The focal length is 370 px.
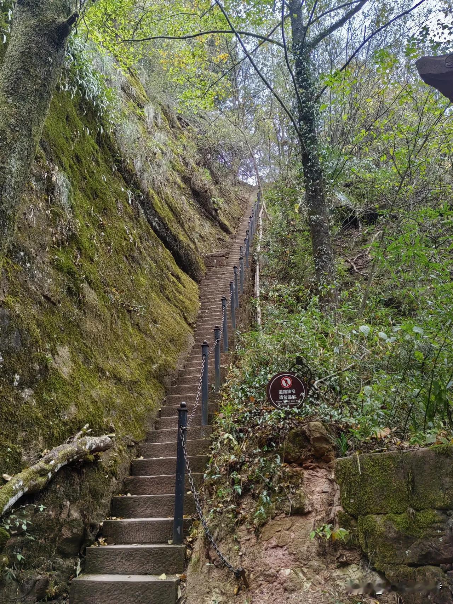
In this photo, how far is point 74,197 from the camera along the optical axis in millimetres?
5453

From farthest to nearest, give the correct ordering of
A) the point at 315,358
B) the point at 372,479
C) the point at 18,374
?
the point at 315,358, the point at 18,374, the point at 372,479

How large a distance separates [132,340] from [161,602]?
10.9 feet

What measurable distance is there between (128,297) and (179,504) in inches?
133

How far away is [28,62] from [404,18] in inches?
403

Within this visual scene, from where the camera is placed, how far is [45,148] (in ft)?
16.6

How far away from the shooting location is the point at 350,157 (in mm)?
7707

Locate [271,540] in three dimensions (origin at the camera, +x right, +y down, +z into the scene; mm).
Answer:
(382, 2014, 3168)

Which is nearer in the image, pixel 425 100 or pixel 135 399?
pixel 135 399

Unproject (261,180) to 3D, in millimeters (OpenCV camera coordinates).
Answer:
(2482, -8569, 26391)

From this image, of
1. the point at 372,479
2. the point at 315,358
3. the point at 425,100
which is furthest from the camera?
the point at 425,100

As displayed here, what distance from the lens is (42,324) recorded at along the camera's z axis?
3982 mm

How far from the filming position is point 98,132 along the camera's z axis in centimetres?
705

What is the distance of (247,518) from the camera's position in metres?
3.48

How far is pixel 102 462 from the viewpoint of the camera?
13.6ft

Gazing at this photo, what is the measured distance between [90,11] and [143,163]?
289 centimetres

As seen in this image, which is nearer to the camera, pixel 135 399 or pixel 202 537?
pixel 202 537

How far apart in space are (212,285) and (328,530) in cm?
813

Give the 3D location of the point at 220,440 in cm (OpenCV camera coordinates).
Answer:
(-8, 169, 457)

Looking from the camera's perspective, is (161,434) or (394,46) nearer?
(161,434)

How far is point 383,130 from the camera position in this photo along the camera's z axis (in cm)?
952

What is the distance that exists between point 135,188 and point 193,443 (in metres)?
5.61

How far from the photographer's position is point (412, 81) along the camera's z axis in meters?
12.8
